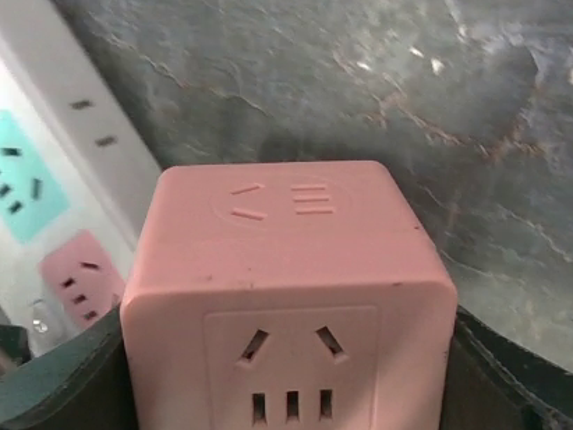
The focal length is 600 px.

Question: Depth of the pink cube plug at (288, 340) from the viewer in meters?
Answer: 0.104

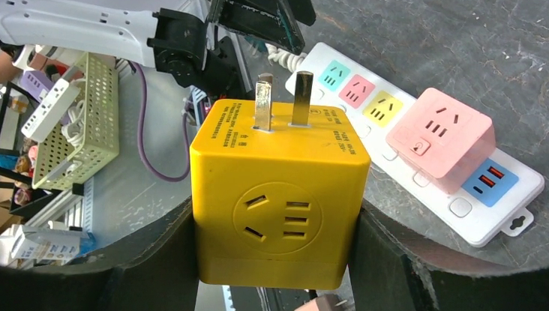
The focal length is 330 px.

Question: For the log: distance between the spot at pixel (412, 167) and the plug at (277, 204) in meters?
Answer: 0.239

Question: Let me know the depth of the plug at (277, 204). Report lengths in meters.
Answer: 0.108

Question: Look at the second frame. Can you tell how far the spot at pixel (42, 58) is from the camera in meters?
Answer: 0.825

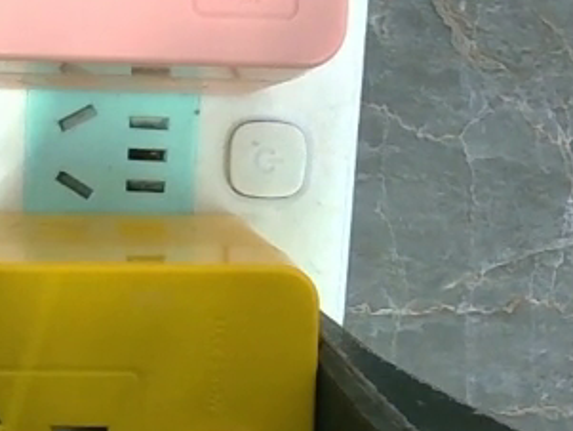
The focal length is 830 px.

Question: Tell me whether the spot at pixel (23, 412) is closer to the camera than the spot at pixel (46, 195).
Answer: yes

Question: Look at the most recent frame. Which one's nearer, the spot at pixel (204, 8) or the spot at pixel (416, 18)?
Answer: spot at pixel (204, 8)

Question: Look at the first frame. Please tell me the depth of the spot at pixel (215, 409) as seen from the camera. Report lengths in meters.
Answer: 0.108

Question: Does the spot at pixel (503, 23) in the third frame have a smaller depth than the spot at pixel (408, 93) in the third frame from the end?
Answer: no

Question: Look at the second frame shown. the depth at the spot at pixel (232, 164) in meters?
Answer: 0.102

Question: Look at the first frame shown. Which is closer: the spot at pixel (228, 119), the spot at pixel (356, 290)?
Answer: spot at pixel (356, 290)

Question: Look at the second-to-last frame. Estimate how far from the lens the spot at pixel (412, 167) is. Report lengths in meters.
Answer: 0.308

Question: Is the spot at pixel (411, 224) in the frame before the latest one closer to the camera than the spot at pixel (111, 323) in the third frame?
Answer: no

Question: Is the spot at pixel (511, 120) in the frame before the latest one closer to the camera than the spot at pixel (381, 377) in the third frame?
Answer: no

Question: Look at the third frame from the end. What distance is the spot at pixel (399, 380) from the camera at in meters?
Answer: 0.109

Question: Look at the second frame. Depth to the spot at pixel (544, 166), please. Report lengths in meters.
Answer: 0.278

